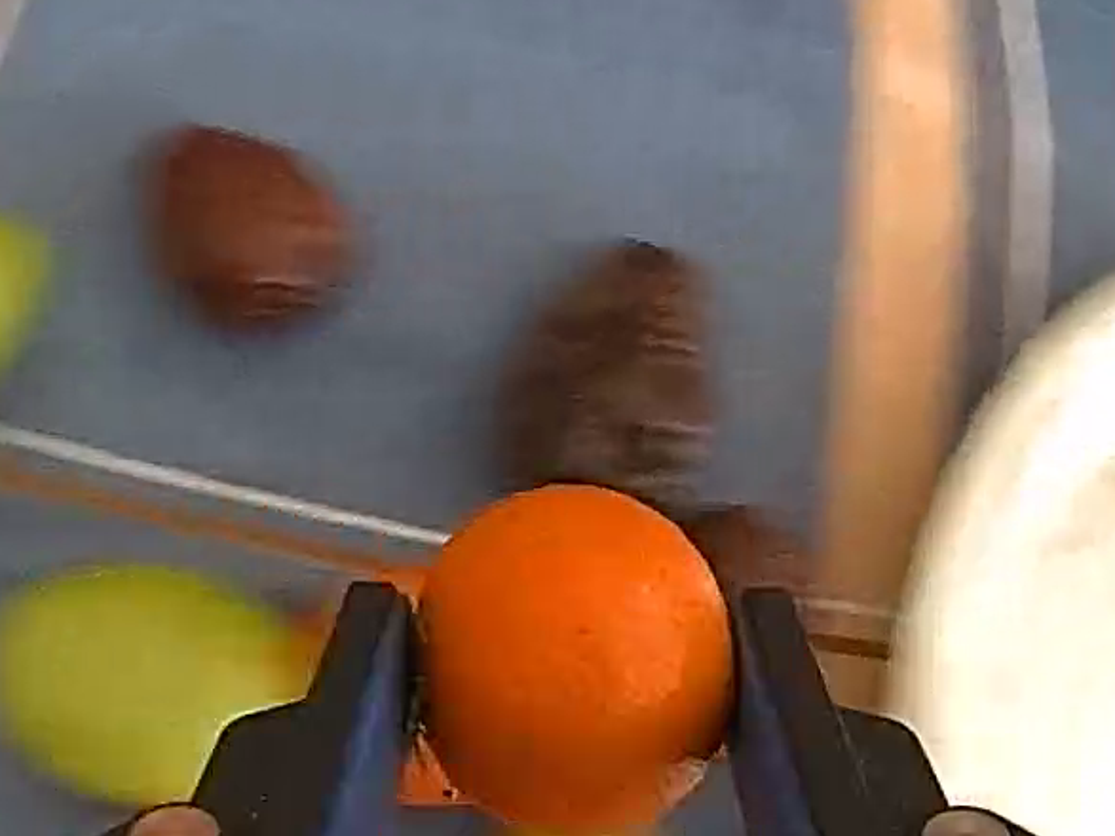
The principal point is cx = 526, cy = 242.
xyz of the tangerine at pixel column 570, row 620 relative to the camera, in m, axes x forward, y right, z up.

(0.099, 0.002, -0.027)

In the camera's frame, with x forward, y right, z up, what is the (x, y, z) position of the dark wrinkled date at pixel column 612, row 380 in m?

(0.192, 0.010, -0.013)

